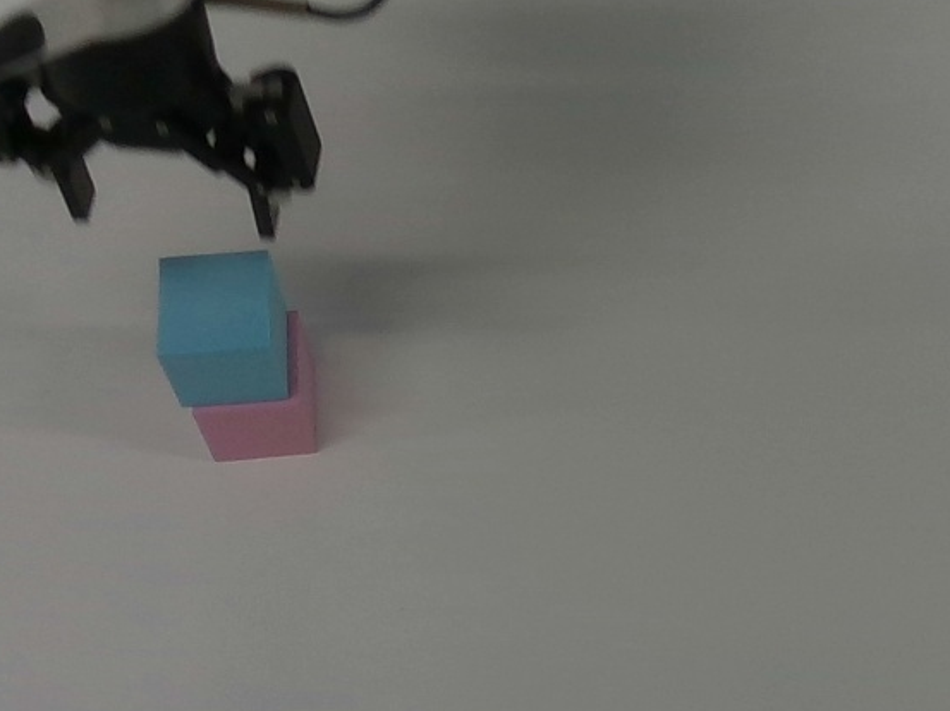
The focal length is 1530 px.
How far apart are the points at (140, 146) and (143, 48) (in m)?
0.095
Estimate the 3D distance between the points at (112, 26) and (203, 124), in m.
0.097
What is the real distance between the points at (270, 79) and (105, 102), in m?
0.077
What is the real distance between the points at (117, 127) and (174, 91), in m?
0.050
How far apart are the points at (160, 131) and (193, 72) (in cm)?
4.2
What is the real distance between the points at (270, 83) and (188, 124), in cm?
4.4
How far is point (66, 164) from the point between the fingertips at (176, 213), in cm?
6.4
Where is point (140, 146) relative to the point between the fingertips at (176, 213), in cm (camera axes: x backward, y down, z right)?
6.3, -2.0, 0.2
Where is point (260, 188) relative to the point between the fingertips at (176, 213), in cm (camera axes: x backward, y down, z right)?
4.3, -0.5, 5.3
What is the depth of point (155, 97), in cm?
65.5
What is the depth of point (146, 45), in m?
0.630
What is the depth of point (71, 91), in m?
0.652
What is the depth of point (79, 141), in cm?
70.6
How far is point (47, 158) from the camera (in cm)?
72.7
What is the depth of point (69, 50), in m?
0.626
